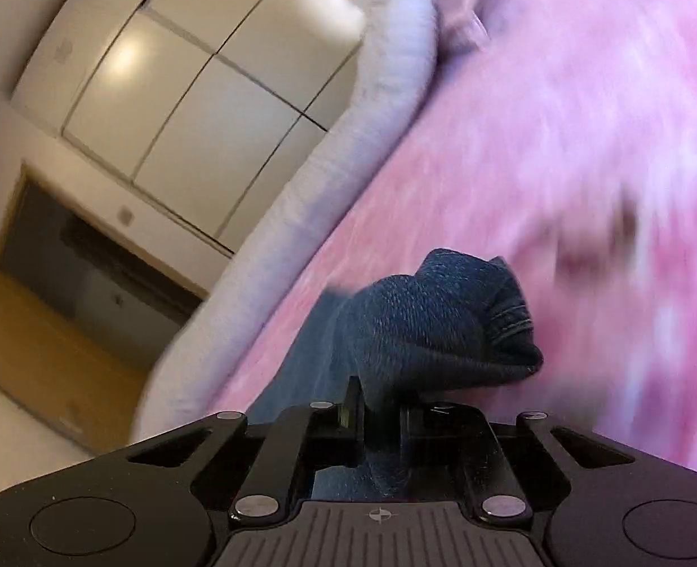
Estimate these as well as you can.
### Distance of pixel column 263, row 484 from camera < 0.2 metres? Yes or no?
Yes.

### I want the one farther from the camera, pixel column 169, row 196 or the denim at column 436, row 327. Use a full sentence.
Of pixel column 169, row 196 and the denim at column 436, row 327, the one farther from the camera is pixel column 169, row 196.

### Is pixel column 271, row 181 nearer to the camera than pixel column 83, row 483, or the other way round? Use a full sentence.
From the camera's viewpoint, the closer of pixel column 83, row 483 and pixel column 271, row 181 is pixel column 83, row 483.

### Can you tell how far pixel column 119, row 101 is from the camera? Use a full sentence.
From the look of it, pixel column 119, row 101 is 1.99 metres from the camera.

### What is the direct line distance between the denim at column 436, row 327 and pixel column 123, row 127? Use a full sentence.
As the crow flies, the denim at column 436, row 327 to pixel column 123, row 127 is 2.51 metres.

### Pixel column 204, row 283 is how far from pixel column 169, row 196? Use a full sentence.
Taking depth into account, pixel column 169, row 196 and pixel column 204, row 283 are 0.55 metres apart.

